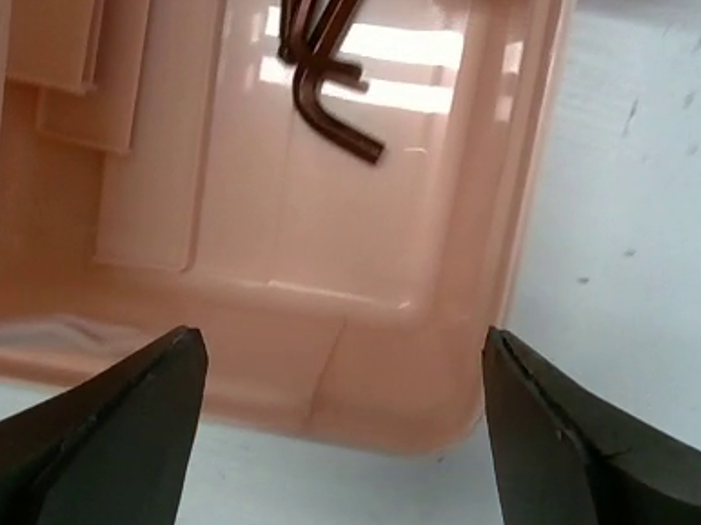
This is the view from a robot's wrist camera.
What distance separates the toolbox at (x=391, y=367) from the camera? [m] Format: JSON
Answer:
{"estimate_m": 0.247}
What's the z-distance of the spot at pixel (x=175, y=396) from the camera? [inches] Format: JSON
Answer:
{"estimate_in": 5.1}
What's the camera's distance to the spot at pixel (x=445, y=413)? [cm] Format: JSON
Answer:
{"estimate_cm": 20.7}
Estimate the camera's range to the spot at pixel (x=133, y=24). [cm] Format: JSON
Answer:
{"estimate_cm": 28.6}
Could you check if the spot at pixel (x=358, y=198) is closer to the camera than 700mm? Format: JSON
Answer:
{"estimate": true}
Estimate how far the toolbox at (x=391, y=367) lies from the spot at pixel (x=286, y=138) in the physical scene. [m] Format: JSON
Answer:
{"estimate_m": 0.107}
